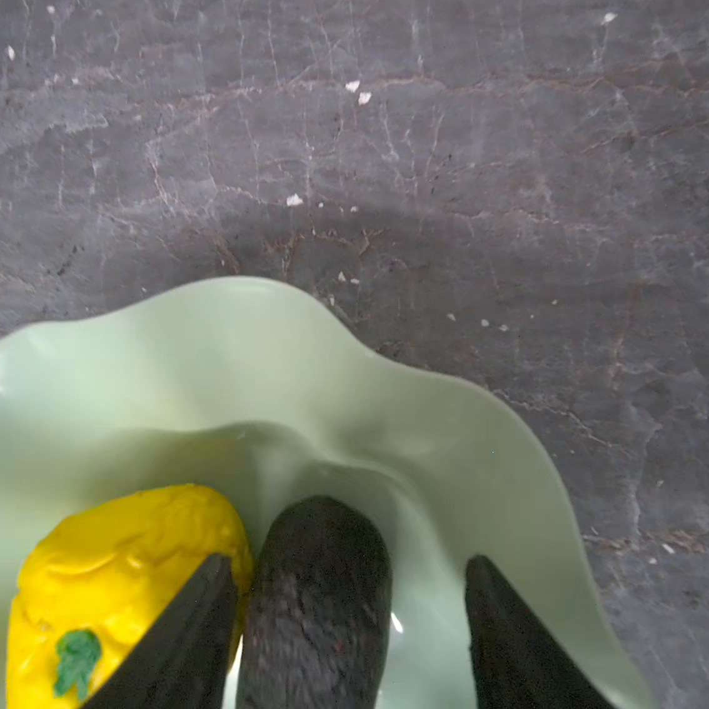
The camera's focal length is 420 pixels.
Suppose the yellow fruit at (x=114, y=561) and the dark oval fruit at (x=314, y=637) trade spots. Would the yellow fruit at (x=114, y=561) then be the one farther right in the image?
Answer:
Yes.
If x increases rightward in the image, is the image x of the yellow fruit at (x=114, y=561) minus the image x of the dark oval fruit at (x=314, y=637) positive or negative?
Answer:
Negative.
